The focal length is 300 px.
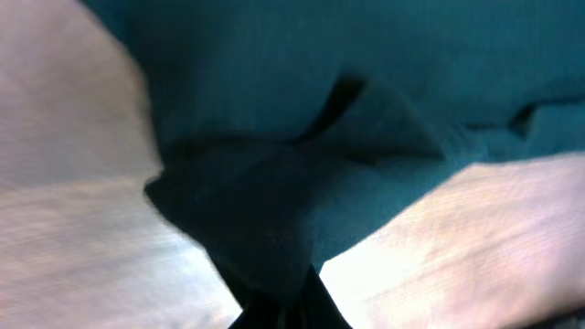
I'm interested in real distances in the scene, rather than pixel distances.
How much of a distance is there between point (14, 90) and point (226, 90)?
0.407 feet

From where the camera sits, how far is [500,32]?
9.21 inches

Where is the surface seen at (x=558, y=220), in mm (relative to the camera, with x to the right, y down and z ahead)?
(341, 71, 377)

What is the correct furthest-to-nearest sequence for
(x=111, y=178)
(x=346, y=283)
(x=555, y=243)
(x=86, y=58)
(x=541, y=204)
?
(x=555, y=243) → (x=541, y=204) → (x=346, y=283) → (x=111, y=178) → (x=86, y=58)

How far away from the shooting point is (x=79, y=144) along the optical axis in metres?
0.196

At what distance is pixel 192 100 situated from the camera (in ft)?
0.640

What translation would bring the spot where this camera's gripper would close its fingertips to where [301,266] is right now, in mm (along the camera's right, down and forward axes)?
(3, -6, -13)

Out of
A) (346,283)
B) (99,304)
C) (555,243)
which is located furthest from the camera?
(555,243)

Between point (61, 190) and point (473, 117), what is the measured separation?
331mm

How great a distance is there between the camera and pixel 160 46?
0.590 feet

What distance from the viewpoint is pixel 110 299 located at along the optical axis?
251mm

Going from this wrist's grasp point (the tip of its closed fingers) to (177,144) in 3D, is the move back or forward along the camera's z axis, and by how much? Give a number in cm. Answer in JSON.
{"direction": "forward", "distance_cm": 10.9}

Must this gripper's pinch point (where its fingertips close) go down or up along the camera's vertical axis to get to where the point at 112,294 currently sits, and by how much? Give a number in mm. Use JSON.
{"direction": "down", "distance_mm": 76}

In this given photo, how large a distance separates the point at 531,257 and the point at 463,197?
0.605 feet

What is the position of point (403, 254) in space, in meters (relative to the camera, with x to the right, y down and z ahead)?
(0.121, 0.098, 0.325)

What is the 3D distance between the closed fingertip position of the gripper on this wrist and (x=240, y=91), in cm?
13.9

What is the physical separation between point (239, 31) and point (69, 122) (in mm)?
124

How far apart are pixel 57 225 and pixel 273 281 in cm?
22.0

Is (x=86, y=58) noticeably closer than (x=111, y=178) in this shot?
Yes

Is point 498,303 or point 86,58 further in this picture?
point 498,303

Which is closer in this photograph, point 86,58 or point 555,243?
point 86,58

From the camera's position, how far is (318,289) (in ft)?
0.226

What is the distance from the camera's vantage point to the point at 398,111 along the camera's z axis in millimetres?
232

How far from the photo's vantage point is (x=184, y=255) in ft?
0.830

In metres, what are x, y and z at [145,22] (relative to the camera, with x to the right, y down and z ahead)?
(-0.088, -0.086, 0.176)

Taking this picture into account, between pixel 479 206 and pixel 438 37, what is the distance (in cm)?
20.0

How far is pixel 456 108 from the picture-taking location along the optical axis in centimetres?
25.1
